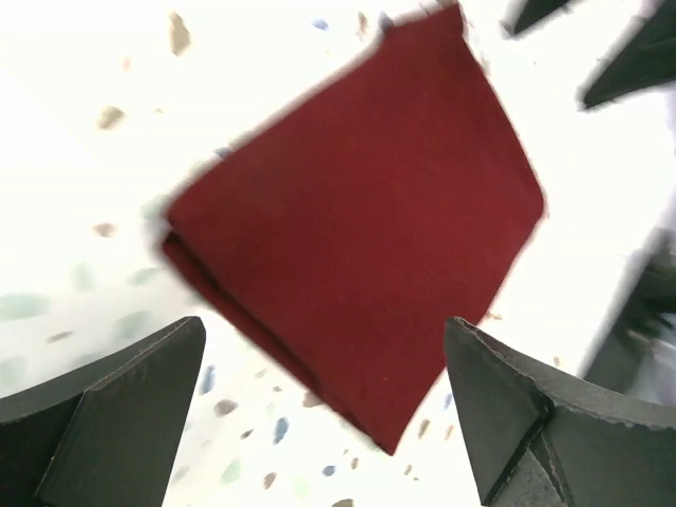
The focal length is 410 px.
Can you see whether the surface at [514, 263] or the surface at [227, 41] is farther from the camera? Tell me briefly.
Farther: the surface at [514, 263]
How far does the surface at [36, 87] lie from the point of view of this shot? Tell me briefly.
18.0 cm.
What's the range from the camera to the surface at [601, 58]? Tell me briefly.
46.7 cm from the camera.
How far away from the viewer does the surface at [399, 66] sit? Tell me briefly.
Looks like 28.8 cm.
